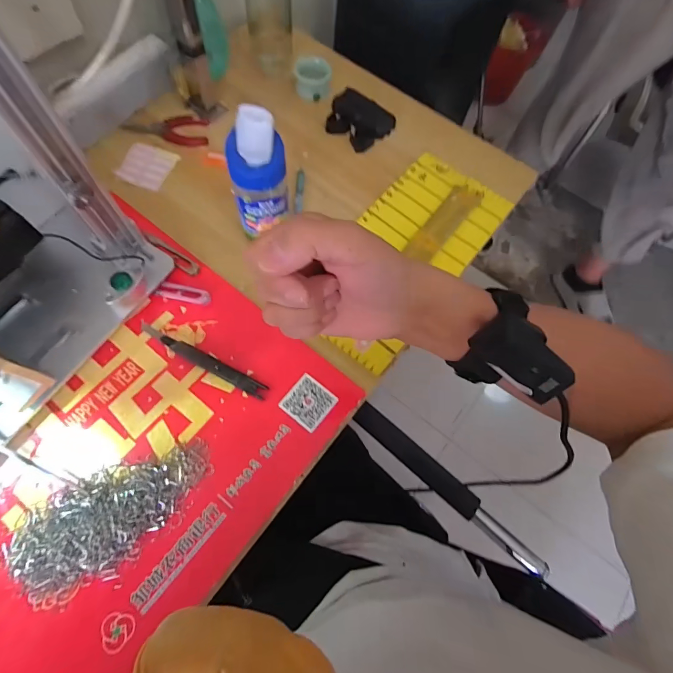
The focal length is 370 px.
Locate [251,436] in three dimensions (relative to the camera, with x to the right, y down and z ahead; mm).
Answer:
(-97, 115, 426)

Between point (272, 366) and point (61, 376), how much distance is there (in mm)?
236

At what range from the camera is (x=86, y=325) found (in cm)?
43.4

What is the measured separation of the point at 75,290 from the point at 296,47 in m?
0.571

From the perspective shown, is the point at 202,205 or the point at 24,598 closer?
the point at 24,598

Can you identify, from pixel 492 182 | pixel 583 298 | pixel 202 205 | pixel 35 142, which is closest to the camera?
pixel 35 142

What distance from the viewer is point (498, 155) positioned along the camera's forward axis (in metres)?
0.629

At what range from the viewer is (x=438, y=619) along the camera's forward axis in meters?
0.316

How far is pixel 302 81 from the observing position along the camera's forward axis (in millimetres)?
624

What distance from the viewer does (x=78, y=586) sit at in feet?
1.192

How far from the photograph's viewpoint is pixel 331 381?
454mm

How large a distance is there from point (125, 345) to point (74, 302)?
0.077m

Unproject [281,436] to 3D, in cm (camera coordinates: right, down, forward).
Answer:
(-6.3, 11.6, 42.8)

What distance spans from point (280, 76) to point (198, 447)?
632 millimetres

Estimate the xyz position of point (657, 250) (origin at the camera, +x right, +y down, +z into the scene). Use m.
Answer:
(1.279, -0.341, 1.476)

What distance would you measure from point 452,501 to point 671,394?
1.099 feet

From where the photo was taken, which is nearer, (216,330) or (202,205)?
(216,330)

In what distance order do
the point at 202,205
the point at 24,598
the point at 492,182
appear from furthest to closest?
the point at 492,182, the point at 202,205, the point at 24,598

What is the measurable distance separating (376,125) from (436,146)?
0.111m

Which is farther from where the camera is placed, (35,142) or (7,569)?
(7,569)

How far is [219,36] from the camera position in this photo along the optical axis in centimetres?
60.8

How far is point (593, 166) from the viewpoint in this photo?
4.456 ft

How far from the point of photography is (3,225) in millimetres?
368
